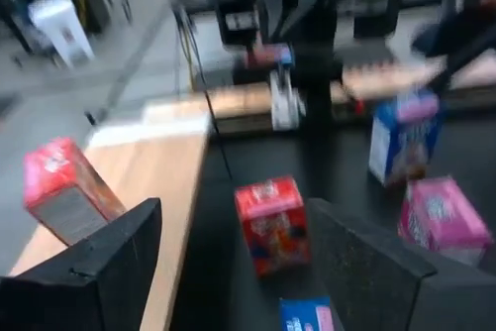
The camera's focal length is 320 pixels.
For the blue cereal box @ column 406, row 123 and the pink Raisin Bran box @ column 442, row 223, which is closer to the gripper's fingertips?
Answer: The pink Raisin Bran box
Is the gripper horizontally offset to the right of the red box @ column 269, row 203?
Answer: No
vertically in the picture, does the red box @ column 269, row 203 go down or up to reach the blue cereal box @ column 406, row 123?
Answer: Up
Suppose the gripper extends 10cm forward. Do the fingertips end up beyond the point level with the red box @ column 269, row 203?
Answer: No
